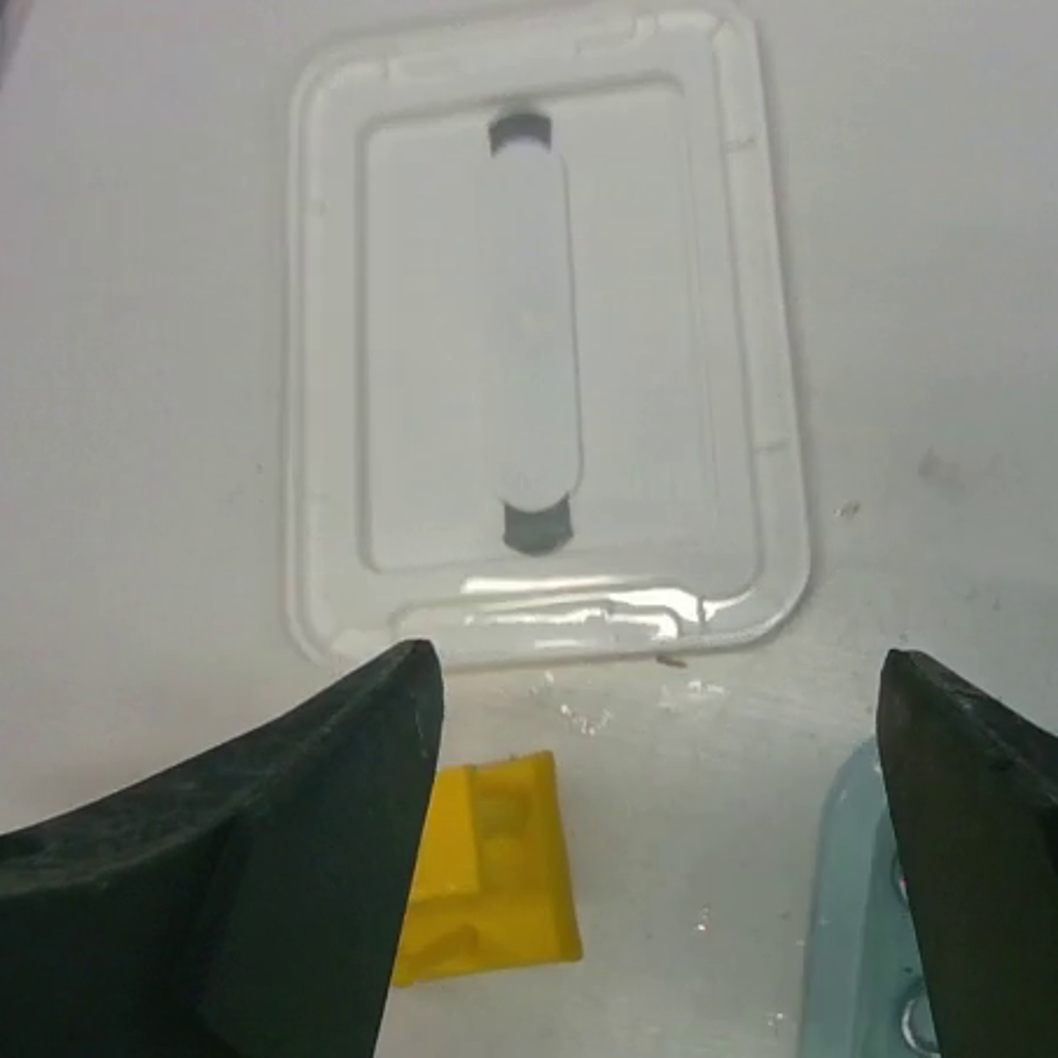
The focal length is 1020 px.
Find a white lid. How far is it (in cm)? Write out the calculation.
Location: (550, 503)
Endpoints: (291, 346), (783, 313)
Apparent span = √((783 - 291)² + (346 - 313)²) = 493 px
Physical span ≈ 21.7 cm
Distance = focal length · physical span / apparent span = 1020 · 21.7 / 493 = 44.9 cm
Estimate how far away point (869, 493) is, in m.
0.405
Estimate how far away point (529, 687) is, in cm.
40.9
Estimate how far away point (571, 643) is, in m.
0.406
